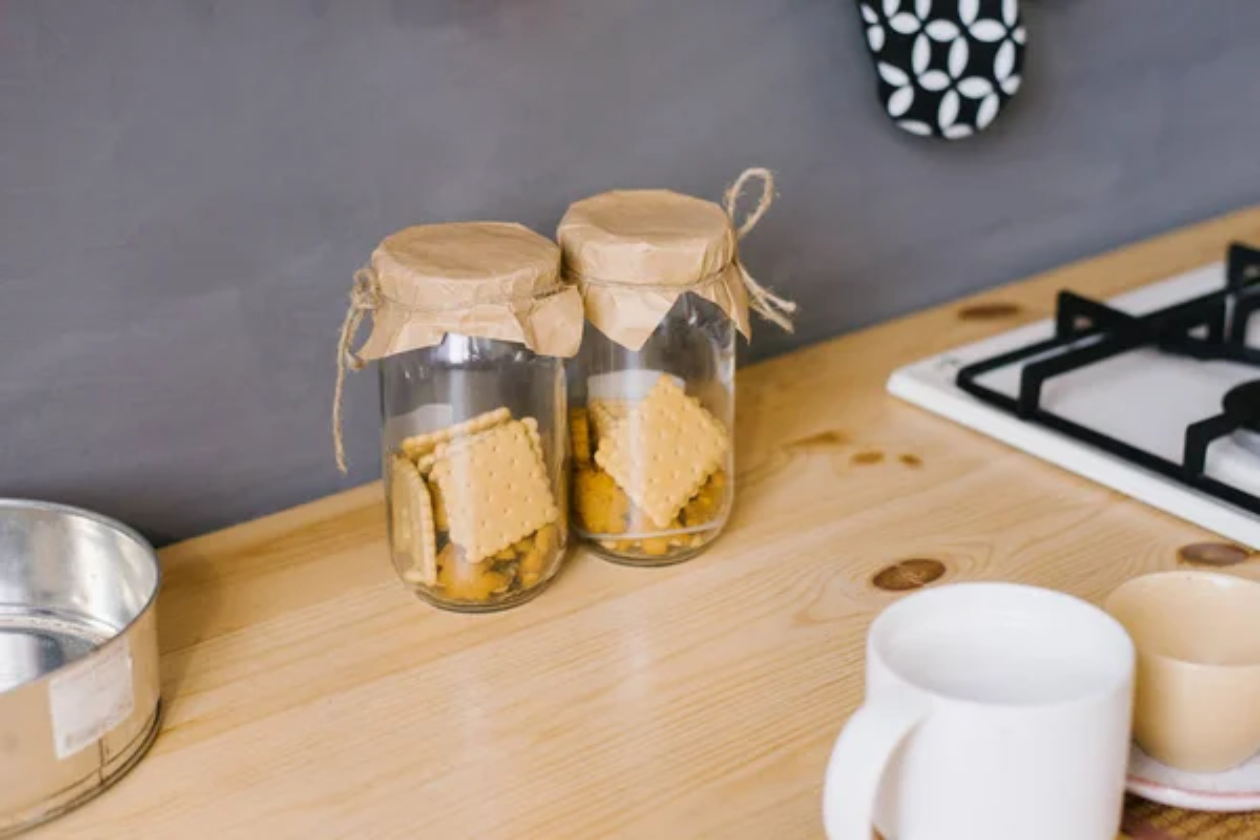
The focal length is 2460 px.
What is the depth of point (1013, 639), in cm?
92.5
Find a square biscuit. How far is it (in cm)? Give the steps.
Position in the image: (664, 450)
Edges: (637, 505), (689, 397)
Apparent span = sqrt((689 - 637)^2 + (505 - 397)^2) = 120 px
Physical span ≈ 5.3 cm
Depth = focal length * physical span / apparent span = 2460 * 5.3 / 120 = 108.7 cm
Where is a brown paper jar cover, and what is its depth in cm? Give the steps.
Position in the image: (469, 290)
Edges: (358, 286), (580, 297)
Apparent span = sqrt((580 - 358)^2 + (297 - 286)^2) = 222 px
Physical span ≈ 9.2 cm
Depth = focal length * physical span / apparent span = 2460 * 9.2 / 222 = 101.9 cm
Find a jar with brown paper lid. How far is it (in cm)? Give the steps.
Position in the image: (660, 364)
Edges: (643, 561), (673, 192)
Apparent span = sqrt((673 - 643)^2 + (561 - 192)^2) = 370 px
Physical span ≈ 16.4 cm
Depth = focal length * physical span / apparent span = 2460 * 16.4 / 370 = 109.0 cm
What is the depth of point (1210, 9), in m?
1.43
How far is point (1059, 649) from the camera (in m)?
0.92
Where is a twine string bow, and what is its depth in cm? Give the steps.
Position in the image: (763, 204)
Edges: (744, 171), (778, 326)
Apparent span = sqrt((778 - 744)^2 + (326 - 171)^2) = 159 px
Physical span ≈ 7.7 cm
Depth = focal length * physical span / apparent span = 2460 * 7.7 / 159 = 119.1 cm
